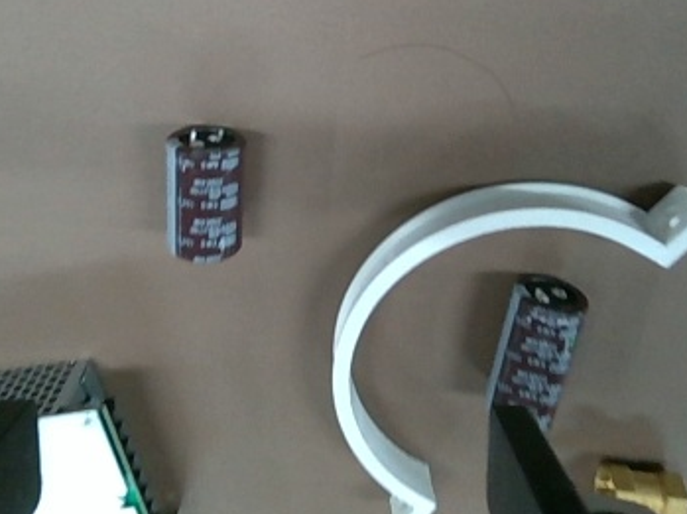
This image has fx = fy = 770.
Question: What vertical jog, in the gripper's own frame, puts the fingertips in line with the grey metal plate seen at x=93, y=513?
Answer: Go 107 millimetres down.

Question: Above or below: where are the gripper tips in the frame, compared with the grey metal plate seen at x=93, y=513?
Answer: The gripper tips appear above the grey metal plate seen at x=93, y=513 in the frame.

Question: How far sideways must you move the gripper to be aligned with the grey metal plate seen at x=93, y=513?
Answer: Should be 85 millimetres left.

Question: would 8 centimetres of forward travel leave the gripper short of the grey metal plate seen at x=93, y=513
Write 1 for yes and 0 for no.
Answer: 1

